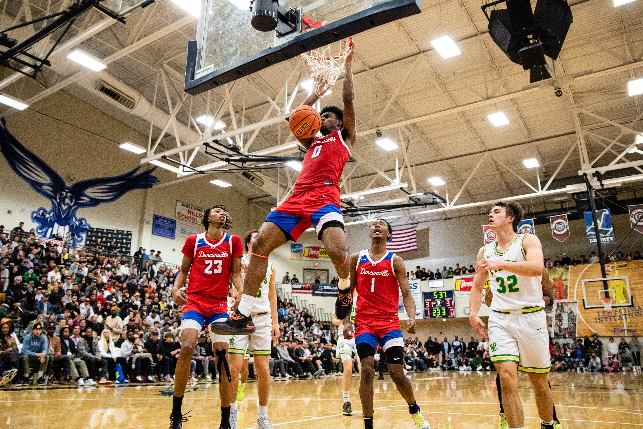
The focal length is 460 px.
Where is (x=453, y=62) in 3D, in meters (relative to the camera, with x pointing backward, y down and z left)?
(-16.25, -5.34, -4.63)

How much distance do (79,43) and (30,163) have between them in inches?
325

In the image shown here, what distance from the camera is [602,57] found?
53.2 feet

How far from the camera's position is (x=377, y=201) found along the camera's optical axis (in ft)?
95.6

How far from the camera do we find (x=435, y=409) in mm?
6879

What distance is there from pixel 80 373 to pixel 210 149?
48.7ft

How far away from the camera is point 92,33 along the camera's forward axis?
11.4 meters

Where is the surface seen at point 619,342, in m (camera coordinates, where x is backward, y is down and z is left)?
(-21.69, 6.00, -13.99)

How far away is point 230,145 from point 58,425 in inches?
496

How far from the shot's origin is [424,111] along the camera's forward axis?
1945 cm

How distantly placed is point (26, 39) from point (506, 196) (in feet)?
81.7

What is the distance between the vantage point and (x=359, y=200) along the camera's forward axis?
96.7ft

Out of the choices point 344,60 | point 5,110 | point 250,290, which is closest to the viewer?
point 250,290

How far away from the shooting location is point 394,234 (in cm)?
2666

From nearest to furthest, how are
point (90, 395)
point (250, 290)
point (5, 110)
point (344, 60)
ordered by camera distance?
point (250, 290) → point (344, 60) → point (90, 395) → point (5, 110)

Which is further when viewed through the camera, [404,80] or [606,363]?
[606,363]

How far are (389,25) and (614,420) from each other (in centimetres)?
1251

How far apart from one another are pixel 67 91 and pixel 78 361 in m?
13.7

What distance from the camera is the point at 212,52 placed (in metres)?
5.19

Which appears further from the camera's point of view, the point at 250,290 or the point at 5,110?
the point at 5,110

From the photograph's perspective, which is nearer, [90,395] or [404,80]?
[90,395]

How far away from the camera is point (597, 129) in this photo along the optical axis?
2123 cm

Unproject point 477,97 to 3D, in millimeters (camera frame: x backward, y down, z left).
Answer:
(-18469, -4659, -6236)
